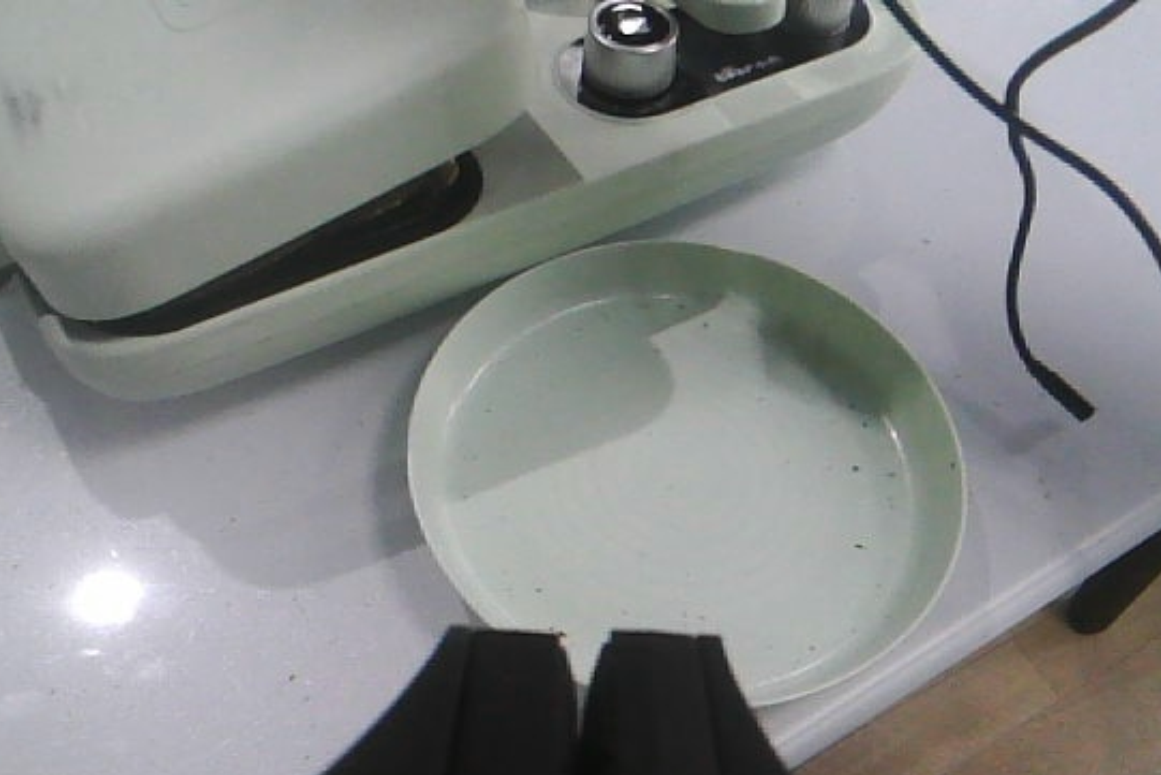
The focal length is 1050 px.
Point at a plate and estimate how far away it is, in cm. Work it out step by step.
Location: (677, 439)
Edges: (411, 434), (962, 503)
Span in pixels = sqrt((962 - 411)**2 + (503 - 434)**2) = 555 px
Real span ~ 18.3 cm
Distance from the camera = focal length * real span / span in pixels = 1050 * 18.3 / 555 = 34.6 cm
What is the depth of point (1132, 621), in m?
1.219
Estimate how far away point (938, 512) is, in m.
0.351
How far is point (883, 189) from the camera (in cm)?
45.2
